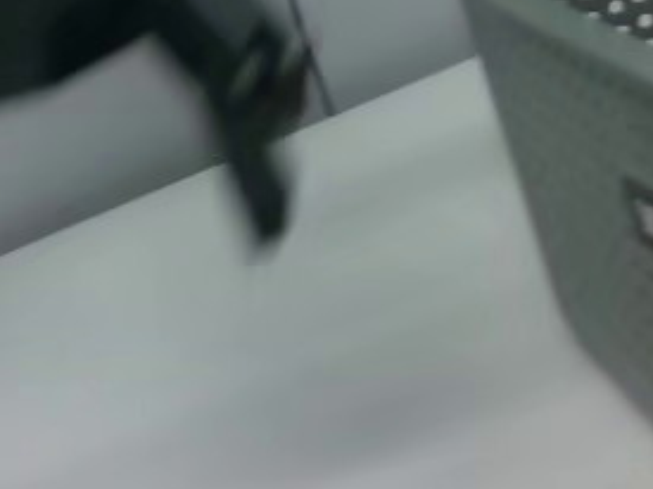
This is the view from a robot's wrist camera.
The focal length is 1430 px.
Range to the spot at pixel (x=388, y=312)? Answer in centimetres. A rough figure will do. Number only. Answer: 59
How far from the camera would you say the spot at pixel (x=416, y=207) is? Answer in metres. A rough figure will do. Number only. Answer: 0.66
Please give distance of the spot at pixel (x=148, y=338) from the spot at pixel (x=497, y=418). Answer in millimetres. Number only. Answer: 185
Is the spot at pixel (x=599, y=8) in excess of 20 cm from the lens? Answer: Yes
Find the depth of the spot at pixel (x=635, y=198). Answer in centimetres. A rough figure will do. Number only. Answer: 40
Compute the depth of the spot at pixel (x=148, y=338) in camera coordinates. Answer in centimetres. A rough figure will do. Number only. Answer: 63
